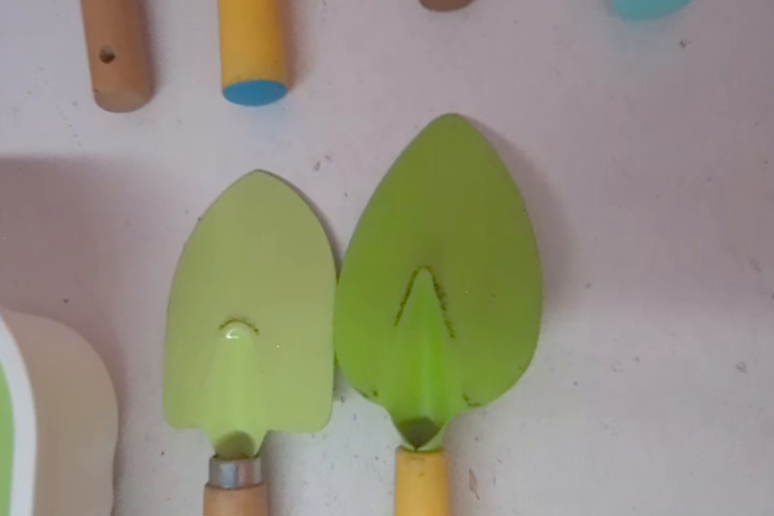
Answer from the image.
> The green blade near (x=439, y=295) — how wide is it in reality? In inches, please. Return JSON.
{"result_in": 3.1}
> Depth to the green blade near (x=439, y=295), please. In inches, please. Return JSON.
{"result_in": 8.2}
